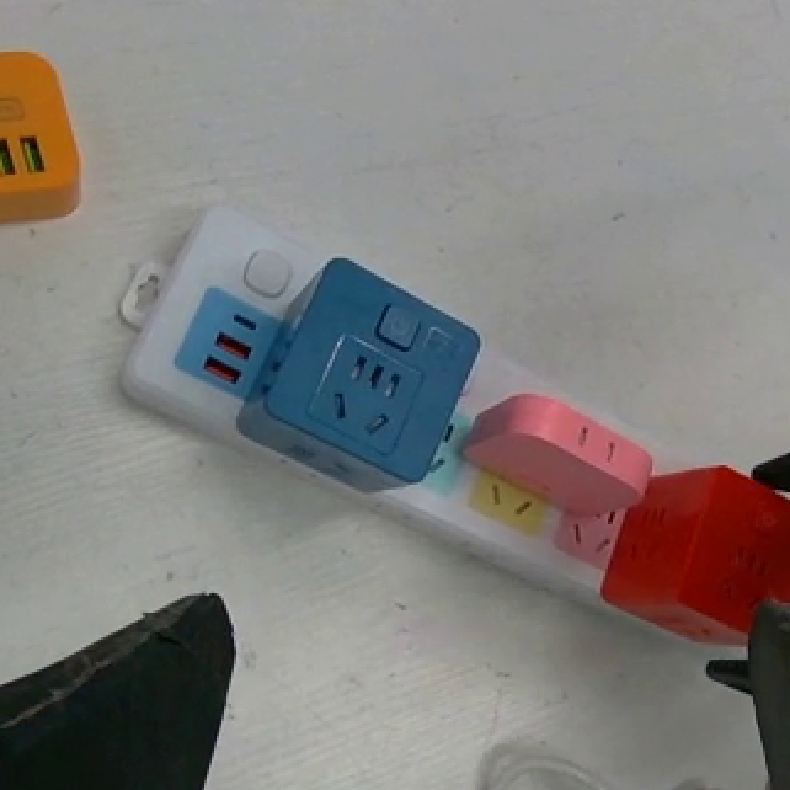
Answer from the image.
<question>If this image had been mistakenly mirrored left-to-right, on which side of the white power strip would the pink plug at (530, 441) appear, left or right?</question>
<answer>Left.</answer>
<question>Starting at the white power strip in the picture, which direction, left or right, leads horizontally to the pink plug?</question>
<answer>Right.</answer>
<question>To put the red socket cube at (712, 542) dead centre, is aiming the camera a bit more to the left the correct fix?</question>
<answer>No.</answer>
